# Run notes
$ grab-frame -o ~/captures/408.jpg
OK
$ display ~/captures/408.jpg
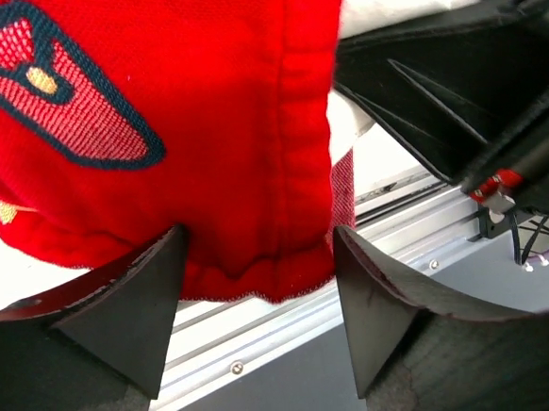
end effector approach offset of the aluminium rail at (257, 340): 2.7 centimeters
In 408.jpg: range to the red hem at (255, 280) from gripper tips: 2.4 centimeters
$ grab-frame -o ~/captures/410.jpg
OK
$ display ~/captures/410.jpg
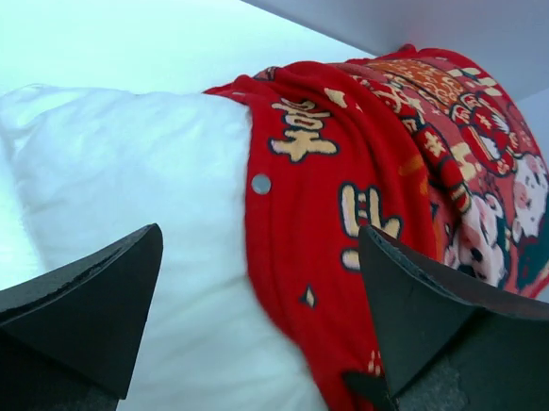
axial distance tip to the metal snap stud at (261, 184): 9.2 centimeters
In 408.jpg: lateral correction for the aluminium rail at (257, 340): left
